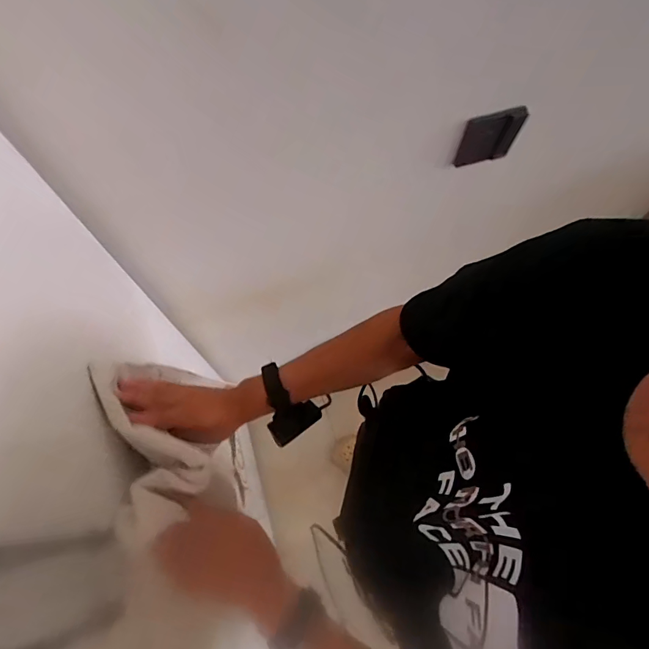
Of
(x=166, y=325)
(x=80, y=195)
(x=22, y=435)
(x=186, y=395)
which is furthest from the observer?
(x=166, y=325)

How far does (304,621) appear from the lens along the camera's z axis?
17.86 inches

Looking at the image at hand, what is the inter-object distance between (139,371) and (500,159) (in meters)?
0.605

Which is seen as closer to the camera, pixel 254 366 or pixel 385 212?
pixel 385 212

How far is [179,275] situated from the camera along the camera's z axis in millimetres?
816

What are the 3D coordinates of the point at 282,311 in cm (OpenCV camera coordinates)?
(-8.5, -2.5, 88.2)

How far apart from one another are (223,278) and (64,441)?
0.423 meters

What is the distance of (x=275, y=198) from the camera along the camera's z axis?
67.0 centimetres

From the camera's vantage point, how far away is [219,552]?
0.460 metres

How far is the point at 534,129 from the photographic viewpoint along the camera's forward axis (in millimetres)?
634

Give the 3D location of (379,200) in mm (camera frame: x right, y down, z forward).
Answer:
(81, -183, 641)

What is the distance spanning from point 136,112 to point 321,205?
27.3cm

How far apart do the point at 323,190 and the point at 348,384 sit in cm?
28.3

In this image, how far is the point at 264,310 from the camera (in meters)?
0.880

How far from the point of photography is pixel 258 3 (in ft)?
1.207

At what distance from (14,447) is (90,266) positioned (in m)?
0.214

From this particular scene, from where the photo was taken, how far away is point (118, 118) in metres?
0.565

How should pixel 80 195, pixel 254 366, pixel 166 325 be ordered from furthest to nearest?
1. pixel 254 366
2. pixel 166 325
3. pixel 80 195

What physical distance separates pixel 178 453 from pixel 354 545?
311mm

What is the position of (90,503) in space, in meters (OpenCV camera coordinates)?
(-0.251, 0.191, 0.467)

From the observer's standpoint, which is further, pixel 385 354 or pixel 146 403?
pixel 385 354

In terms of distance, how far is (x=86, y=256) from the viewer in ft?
1.705

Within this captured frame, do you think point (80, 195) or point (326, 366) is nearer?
point (326, 366)
